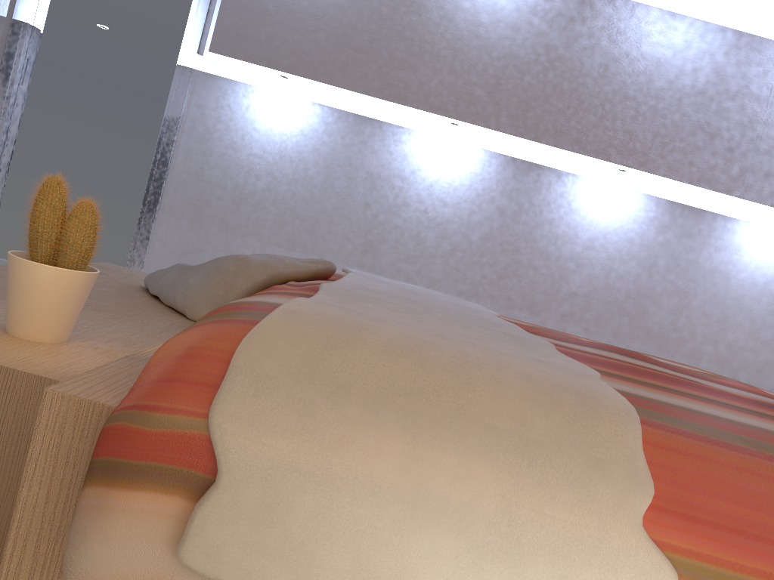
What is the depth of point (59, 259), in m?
1.07
